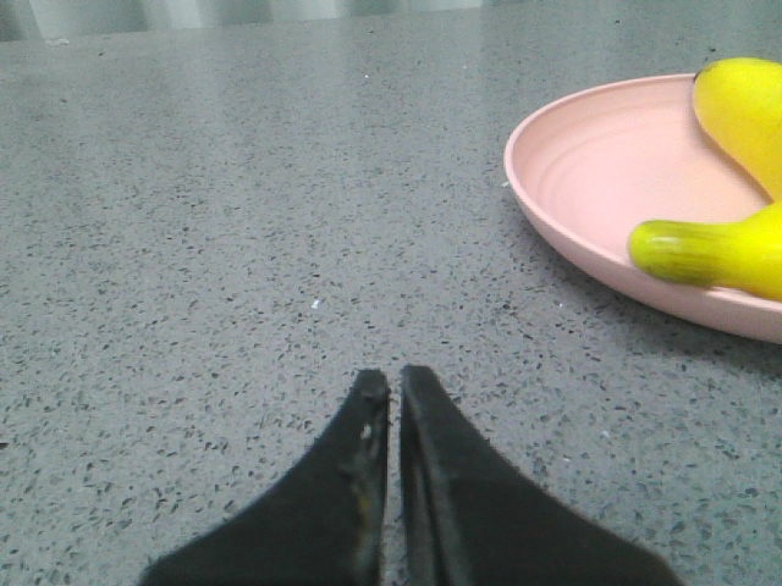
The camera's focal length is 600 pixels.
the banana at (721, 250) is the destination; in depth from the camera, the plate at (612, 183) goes closer
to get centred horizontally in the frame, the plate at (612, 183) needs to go left.
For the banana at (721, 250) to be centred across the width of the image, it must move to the left.
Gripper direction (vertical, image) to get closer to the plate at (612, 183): up.
